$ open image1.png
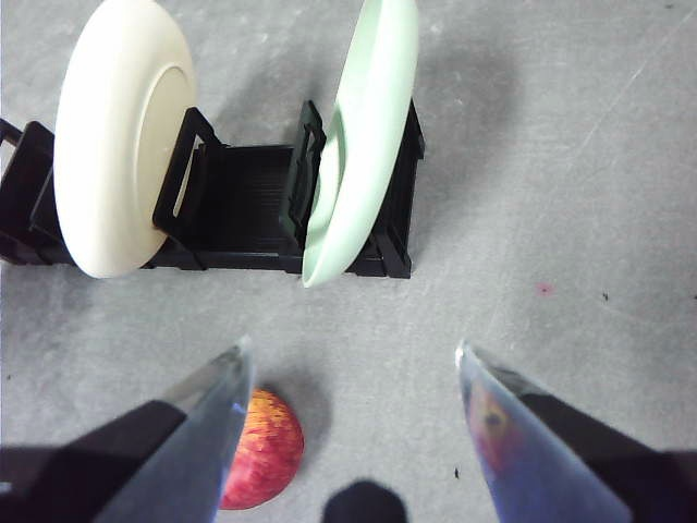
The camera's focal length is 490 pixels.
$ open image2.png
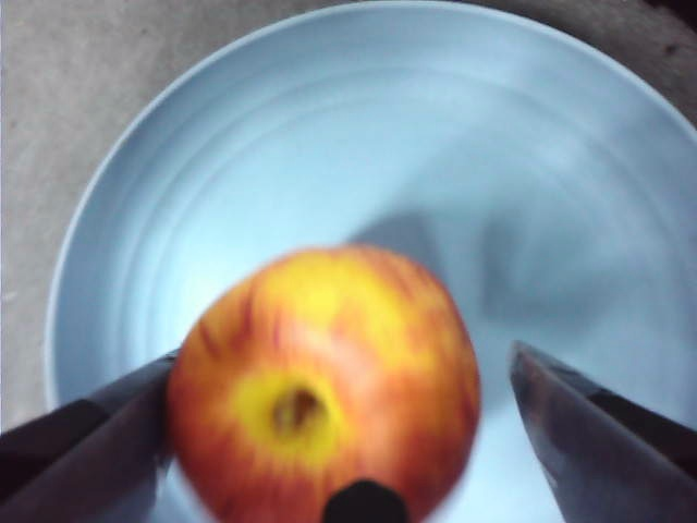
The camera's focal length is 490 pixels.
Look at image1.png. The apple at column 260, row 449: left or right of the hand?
left
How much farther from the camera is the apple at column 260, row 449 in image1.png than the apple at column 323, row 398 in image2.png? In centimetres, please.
19.5
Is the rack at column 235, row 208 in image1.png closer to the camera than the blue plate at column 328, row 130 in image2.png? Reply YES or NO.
NO
